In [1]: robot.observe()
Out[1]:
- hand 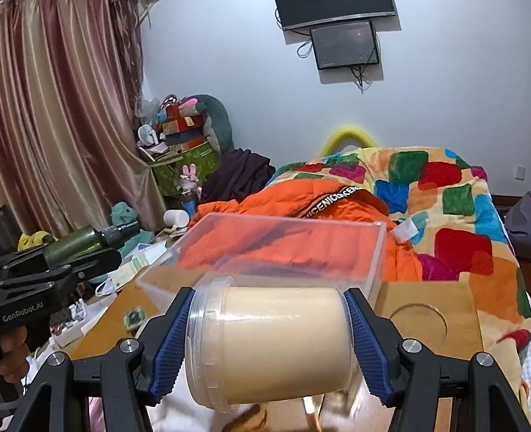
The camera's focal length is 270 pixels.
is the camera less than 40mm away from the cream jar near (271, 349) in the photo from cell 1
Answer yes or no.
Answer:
No
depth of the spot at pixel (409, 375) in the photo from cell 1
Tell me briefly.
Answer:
I'd say 60mm.
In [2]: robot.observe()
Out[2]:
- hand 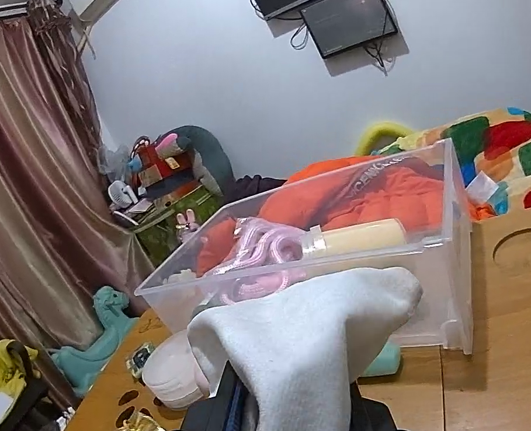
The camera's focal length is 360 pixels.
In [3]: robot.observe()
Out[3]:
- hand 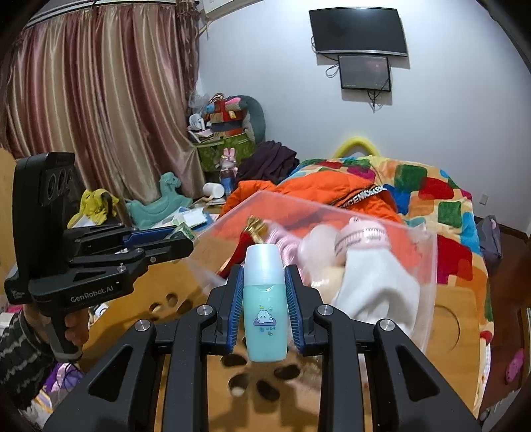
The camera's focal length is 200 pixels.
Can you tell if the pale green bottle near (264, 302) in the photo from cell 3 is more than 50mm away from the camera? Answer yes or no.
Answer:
Yes
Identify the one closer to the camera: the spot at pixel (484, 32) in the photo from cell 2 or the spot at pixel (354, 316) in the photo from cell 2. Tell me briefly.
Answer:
The spot at pixel (354, 316) in the photo from cell 2 is closer.
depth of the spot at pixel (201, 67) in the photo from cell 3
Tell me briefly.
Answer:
Its depth is about 1739mm.
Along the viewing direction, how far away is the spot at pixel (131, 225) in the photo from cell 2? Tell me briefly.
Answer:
Around 1992mm.
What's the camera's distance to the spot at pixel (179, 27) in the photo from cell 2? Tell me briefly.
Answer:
Roughly 1868mm.
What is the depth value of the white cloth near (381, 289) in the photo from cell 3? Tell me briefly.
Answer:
It's about 124mm away.
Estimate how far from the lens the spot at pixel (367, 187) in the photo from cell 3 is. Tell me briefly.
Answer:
400mm.
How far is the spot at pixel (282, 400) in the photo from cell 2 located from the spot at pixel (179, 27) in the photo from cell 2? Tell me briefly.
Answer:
Roughly 2197mm.
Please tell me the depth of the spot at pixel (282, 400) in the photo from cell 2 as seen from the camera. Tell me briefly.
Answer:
That's 68mm.
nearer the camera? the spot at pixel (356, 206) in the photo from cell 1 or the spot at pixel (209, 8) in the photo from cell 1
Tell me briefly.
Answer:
That's the spot at pixel (356, 206) in the photo from cell 1.
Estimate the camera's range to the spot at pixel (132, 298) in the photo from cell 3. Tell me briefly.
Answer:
That's 258mm.
